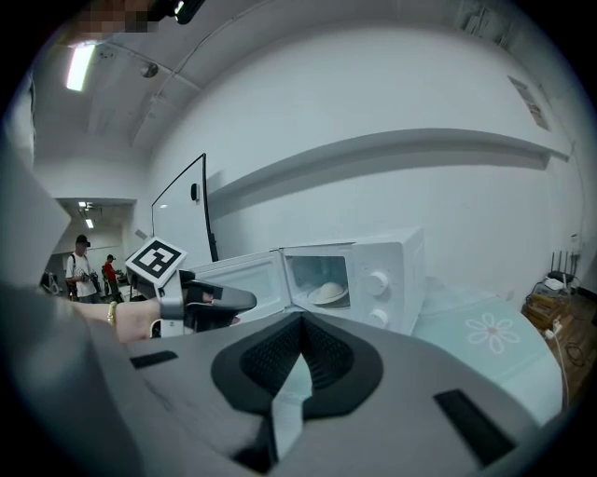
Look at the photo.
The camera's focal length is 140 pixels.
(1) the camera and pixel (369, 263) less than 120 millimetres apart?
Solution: no
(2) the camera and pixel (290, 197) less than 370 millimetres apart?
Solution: no
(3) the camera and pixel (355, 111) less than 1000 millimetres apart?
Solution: yes
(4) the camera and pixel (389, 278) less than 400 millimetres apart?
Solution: yes
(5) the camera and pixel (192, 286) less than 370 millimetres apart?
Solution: yes
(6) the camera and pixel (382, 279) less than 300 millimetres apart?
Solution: yes
